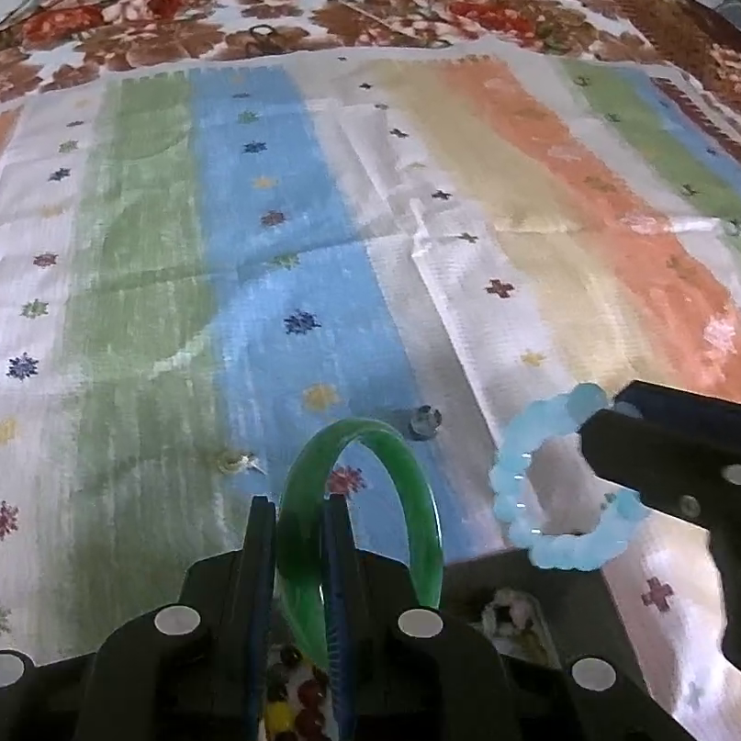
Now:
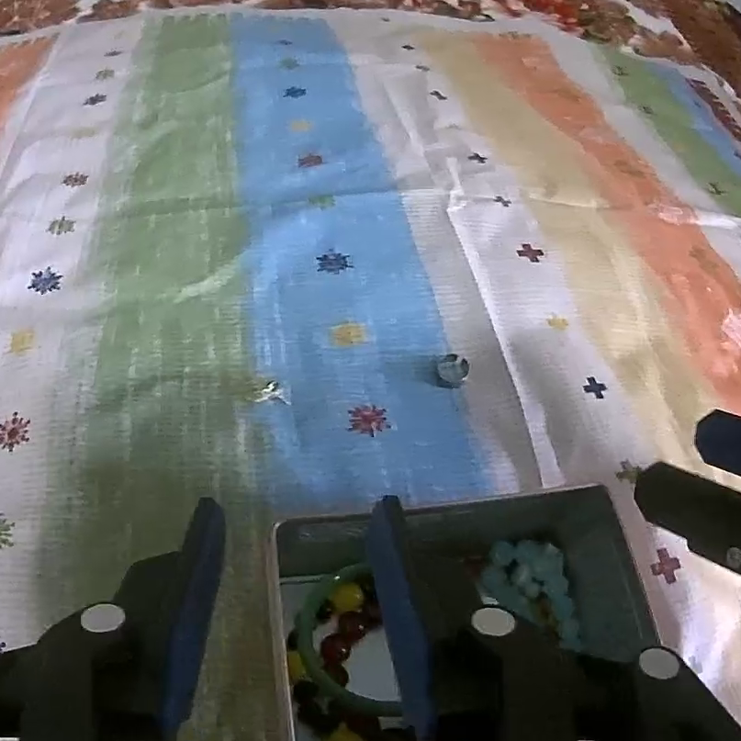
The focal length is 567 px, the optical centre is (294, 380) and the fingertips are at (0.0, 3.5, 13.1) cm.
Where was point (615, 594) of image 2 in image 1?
[604, 639]
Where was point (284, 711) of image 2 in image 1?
out of view
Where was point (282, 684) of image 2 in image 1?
out of view
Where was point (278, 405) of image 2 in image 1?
[255, 476]
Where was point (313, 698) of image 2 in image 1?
out of view
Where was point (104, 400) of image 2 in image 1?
[86, 485]
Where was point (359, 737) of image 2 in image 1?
out of view
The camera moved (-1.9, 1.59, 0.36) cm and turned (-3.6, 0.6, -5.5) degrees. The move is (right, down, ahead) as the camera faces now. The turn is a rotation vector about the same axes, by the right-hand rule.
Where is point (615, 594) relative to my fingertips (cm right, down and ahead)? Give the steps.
Same point in image 1: (604, 639)
Lens distortion: too large to triangulate
Depth by eye ≈ 19.1 cm
Right of the camera ≈ 13.0 cm
Down from the camera ≈ 8.7 cm
Offset = (right, down, depth) - fingertips = (13.0, 8.7, 19.1) - (0.0, 3.5, 13.1) = (13.0, 5.2, 6.0) cm
Would the fingertips close on that exact spot? no
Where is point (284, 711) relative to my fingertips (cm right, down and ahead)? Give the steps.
Same point in image 1: out of view, so can't triangulate
Depth by eye ≈ 15.5 cm
Right of the camera ≈ -0.3 cm
Down from the camera ≈ 10.3 cm
Offset = (right, down, depth) - fingertips = (-0.3, 10.3, 15.5) - (0.0, 3.5, 13.1) = (-0.3, 6.8, 2.4) cm
Would the fingertips close on that exact spot? no
